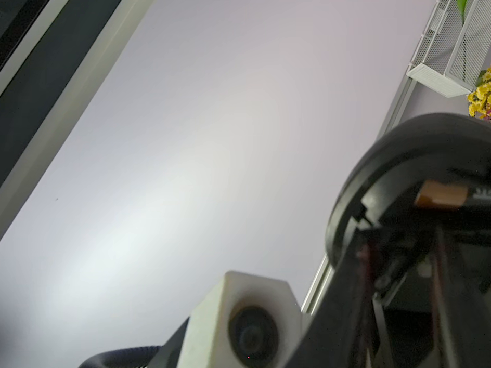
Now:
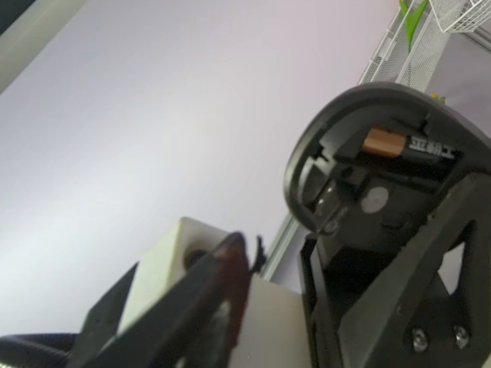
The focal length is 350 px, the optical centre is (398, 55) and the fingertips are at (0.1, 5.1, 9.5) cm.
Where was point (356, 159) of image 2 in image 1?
[407, 217]
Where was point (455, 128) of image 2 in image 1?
out of view
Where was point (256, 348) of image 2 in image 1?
out of view
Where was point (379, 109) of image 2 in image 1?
[432, 161]
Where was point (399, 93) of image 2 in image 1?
[456, 137]
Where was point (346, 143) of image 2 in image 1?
[393, 204]
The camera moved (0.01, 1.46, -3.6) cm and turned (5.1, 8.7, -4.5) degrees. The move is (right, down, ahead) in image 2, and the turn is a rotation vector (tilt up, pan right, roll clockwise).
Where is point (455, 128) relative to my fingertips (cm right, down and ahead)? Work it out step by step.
In image 1: out of view, so can't triangulate
Estimated depth ≈ 13.0 cm
Right of the camera ≈ 2.1 cm
Down from the camera ≈ 2.5 cm
Offset = (right, down, depth) - fingertips = (2.1, 2.5, 13.0) - (0.1, 5.1, 9.5) = (2.0, -2.6, 3.5) cm
Would closing now pinch that exact spot? no
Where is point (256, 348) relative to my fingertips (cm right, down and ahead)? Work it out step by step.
In image 1: out of view, so can't triangulate
Estimated depth ≈ 13.1 cm
Right of the camera ≈ -5.3 cm
Down from the camera ≈ 10.3 cm
Offset = (right, down, depth) - fingertips = (-5.3, 10.3, 13.1) - (0.1, 5.1, 9.5) = (-5.4, 5.2, 3.6) cm
Would closing now pinch that exact spot? no
